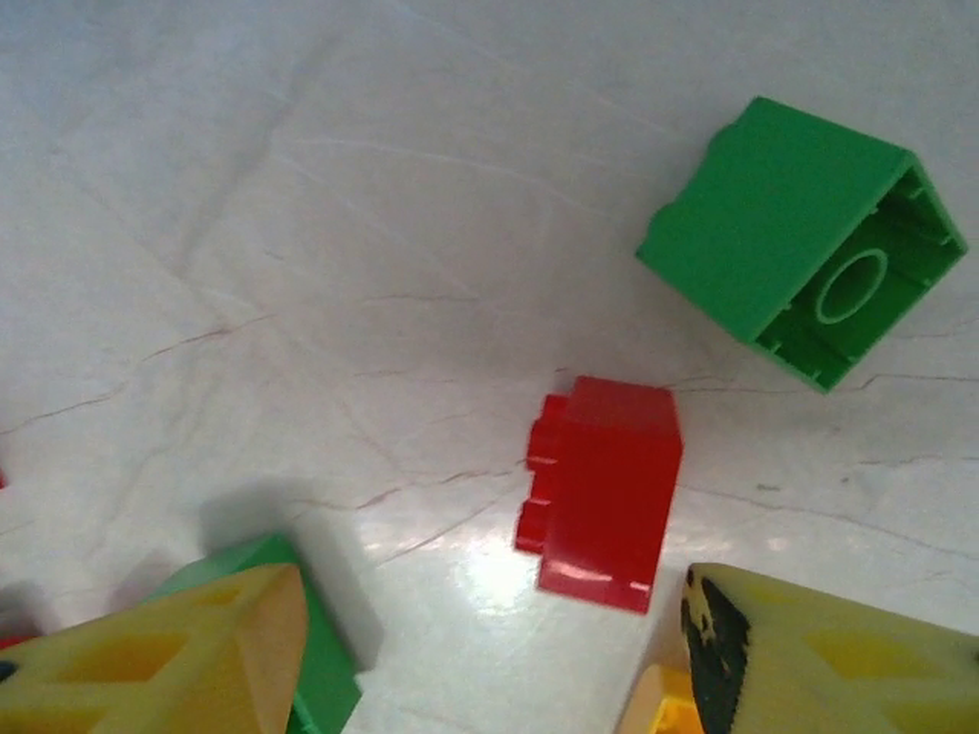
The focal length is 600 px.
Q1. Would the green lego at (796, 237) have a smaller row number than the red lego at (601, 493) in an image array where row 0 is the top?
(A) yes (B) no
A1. (A) yes

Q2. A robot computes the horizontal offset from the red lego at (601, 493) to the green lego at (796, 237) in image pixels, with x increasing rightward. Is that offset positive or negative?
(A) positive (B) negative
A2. (A) positive

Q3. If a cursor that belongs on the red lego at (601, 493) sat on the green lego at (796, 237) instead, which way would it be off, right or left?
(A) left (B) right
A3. (B) right

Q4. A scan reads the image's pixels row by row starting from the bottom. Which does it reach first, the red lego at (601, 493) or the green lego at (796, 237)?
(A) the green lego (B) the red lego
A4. (B) the red lego

